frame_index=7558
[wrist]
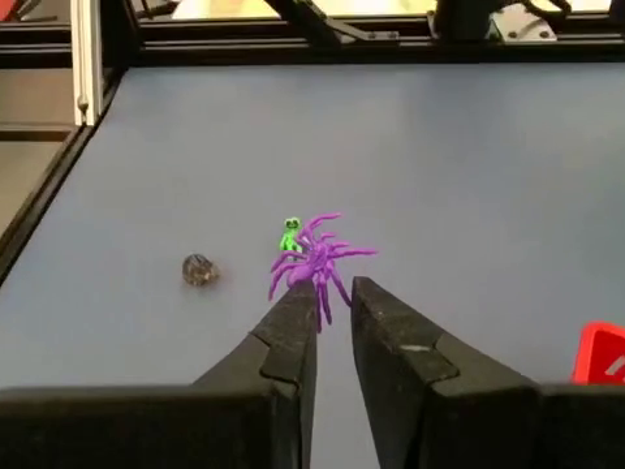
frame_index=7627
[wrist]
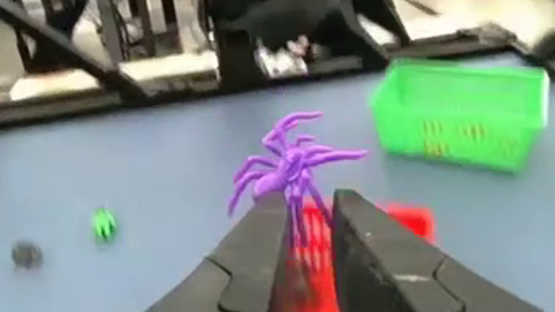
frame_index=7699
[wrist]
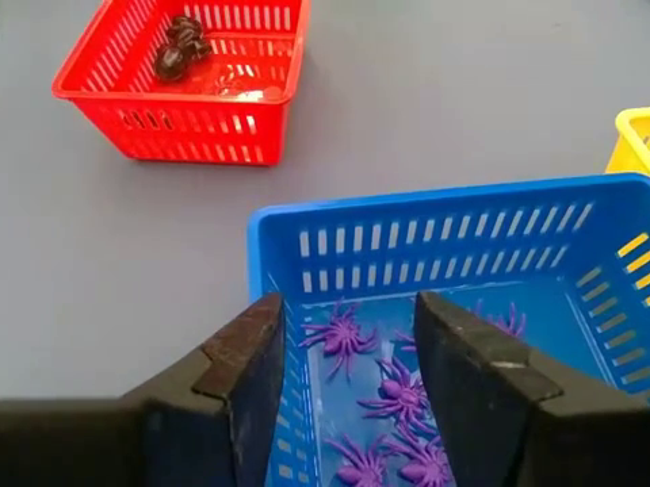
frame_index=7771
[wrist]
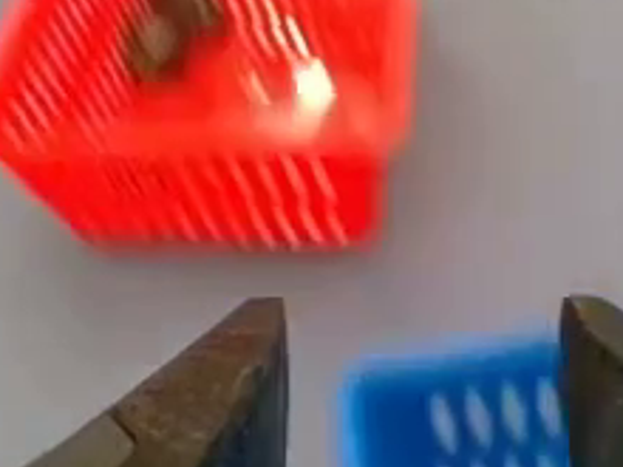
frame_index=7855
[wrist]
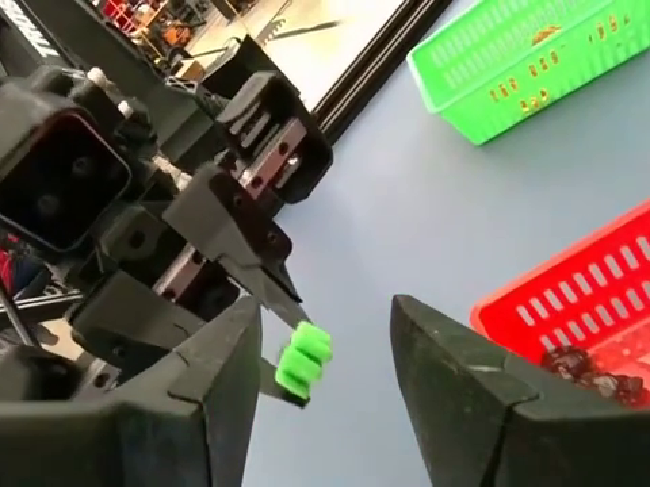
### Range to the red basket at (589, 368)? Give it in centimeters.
21.7

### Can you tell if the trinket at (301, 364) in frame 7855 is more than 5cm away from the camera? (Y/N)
Y.

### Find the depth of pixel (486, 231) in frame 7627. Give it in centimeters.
42.0

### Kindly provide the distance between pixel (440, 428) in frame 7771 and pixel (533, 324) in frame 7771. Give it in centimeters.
7.0

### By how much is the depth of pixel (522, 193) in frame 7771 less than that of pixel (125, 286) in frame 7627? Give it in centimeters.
12.6

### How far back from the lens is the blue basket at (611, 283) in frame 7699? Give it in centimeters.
18.4

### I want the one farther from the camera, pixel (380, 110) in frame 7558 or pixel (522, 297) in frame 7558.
pixel (380, 110) in frame 7558

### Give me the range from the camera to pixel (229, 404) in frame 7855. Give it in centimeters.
6.9

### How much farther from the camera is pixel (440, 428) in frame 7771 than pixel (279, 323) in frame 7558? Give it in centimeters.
10.4

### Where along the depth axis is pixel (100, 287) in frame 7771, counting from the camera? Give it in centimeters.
27.0

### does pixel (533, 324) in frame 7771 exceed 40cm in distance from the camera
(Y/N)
N.

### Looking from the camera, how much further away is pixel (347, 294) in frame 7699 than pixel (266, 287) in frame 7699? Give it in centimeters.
4.6

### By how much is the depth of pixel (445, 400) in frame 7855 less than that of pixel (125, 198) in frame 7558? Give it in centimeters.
25.0

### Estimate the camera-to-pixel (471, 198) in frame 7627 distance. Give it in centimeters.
45.8

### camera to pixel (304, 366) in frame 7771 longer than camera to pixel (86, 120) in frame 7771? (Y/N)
N.

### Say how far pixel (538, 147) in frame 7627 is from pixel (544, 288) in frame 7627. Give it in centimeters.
19.5

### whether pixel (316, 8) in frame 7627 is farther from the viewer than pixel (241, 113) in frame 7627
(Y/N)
N.

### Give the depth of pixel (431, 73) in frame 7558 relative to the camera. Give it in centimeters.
44.0

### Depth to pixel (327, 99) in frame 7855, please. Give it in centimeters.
56.3

